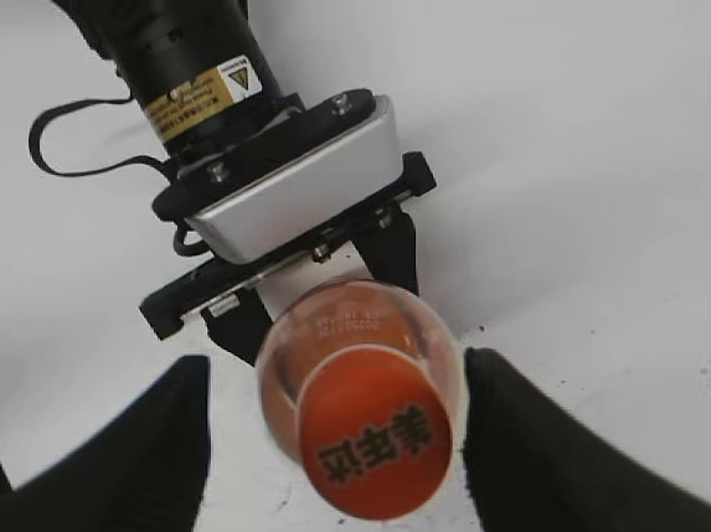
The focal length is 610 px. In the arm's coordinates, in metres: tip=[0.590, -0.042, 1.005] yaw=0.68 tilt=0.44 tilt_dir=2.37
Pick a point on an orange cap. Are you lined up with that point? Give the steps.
Orange cap: pixel (374, 421)
Where the gripper would land: (339, 402)
Gap right in the image ≈ 0.006 m
Gap up in the image ≈ -0.002 m
Image right, in the arm's axes = (cos(yaw), sin(yaw)) = (cos(0.68), sin(0.68)) = (0.778, 0.629)
Image up, in the arm's axes = (-sin(yaw), cos(yaw)) = (-0.629, 0.778)
Move = gap right × image right + gap up × image up = 0.006 × (0.778, 0.629) + (-0.002) × (-0.629, 0.778) = (0.006, 0.002) m
Target = tip + move = (0.590, -0.042) + (0.006, 0.002) = (0.596, -0.040) m
Distance to move = √(0.006² + 0.002²) = 0.006 m
Lined up (within 0.02 m)? 0.006 < 0.02, so yes
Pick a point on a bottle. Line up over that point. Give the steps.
Bottle: pixel (360, 372)
Where the gripper would land: (339, 402)
Gap right in the image ≈ 0.004 m
Gap up in the image ≈ 0.007 m
Image right, in the arm's axes = (cos(yaw), sin(yaw)) = (cos(0.68), sin(0.68)) = (0.778, 0.629)
Image up, in the arm's axes = (-sin(yaw), cos(yaw)) = (-0.629, 0.778)
Move = gap right × image right + gap up × image up = 0.004 × (0.778, 0.629) + 0.007 × (-0.629, 0.778) = (-0.001, 0.008) m
Target = tip + move = (0.590, -0.042) + (-0.001, 0.008) = (0.589, -0.034) m
Distance to move = √((-0.001)² + 0.008²) = 0.008 m
Lined up to begin with (within 0.02 m)? 0.008 < 0.02, so yes
